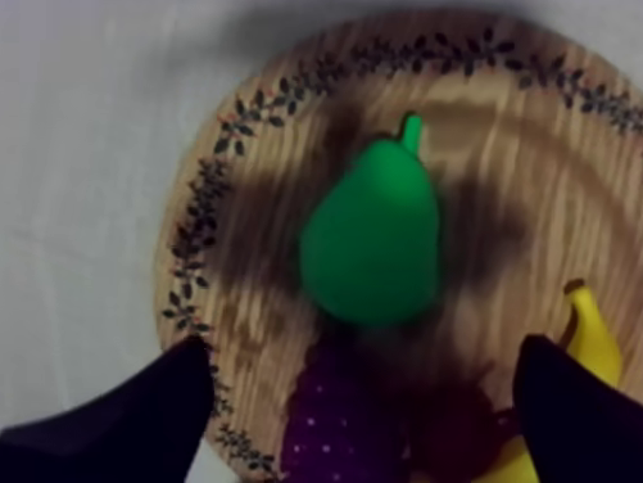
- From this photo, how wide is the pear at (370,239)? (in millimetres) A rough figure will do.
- Around 54 millimetres
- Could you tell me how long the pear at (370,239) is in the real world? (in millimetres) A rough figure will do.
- Around 77 millimetres
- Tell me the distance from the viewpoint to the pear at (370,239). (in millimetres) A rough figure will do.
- Around 202 millimetres
